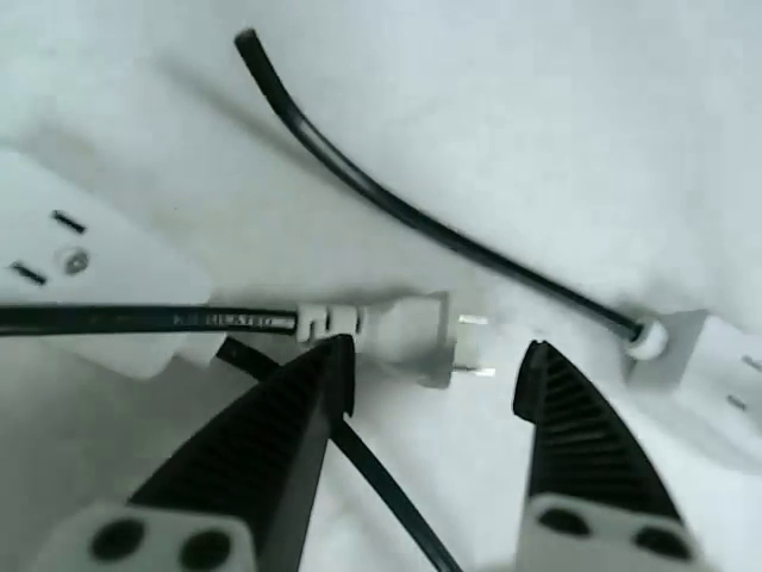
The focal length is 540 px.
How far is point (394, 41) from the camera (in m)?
0.160
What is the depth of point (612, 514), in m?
0.077
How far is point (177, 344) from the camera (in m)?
0.121
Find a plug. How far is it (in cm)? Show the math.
Position in the image: (408, 334)
Opposite edges: (391, 300), (397, 375)
Span in the image = √((397 - 391)² + (375 - 300)²) = 75 px
Real span ≈ 1.9 cm
Distance from the camera = focal length · real span / span in the image = 540 · 1.9 / 75 = 13.7 cm
